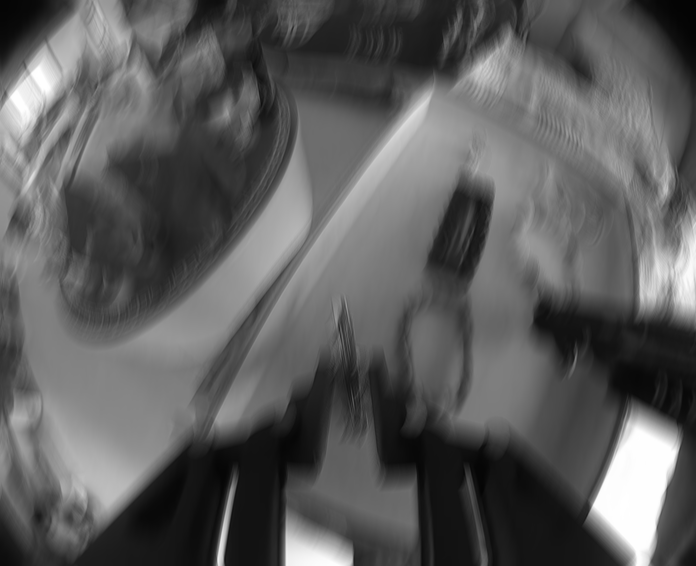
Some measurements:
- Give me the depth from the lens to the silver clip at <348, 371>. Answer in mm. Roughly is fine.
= 123
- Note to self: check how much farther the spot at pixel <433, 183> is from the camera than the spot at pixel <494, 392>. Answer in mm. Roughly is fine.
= 40
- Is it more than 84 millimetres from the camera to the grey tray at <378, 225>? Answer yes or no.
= yes
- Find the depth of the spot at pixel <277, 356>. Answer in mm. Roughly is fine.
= 130
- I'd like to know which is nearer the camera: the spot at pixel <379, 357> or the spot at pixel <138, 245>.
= spot at pixel <379, 357>
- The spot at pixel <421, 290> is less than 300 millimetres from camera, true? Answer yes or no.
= yes
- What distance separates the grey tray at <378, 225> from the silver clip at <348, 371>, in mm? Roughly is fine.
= 83
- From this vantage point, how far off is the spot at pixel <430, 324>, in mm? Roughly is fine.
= 133
